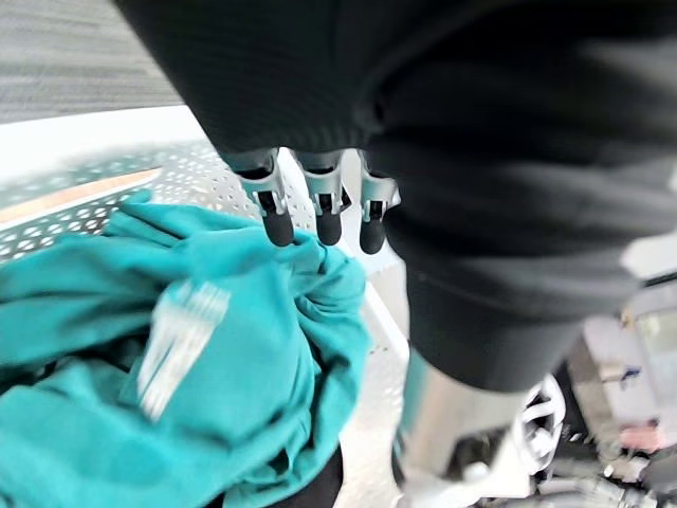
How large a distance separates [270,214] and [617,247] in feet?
0.43

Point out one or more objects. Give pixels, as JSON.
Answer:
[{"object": "teal cloth", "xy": [180, 360]}]

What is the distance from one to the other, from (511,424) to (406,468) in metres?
0.05

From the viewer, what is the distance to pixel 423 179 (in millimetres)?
64

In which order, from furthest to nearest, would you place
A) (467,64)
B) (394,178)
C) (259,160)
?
(259,160) → (394,178) → (467,64)

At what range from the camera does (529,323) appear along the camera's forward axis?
0.08m

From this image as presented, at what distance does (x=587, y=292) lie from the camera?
69 millimetres

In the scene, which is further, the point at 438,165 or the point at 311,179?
the point at 311,179

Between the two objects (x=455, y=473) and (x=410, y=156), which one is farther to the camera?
(x=455, y=473)

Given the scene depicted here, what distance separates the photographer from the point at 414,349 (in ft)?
0.34

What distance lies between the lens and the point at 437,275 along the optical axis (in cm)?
7.4

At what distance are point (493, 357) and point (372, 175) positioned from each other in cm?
8.7

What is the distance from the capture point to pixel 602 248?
0.210ft

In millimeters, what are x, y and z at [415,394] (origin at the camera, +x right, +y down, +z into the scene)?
(24, 47, 115)

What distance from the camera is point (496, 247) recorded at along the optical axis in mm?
66

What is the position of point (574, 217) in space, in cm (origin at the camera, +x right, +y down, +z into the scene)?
(4.0, -0.8, 5.7)

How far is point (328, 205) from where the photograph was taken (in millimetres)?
166

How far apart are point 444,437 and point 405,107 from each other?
11.4cm
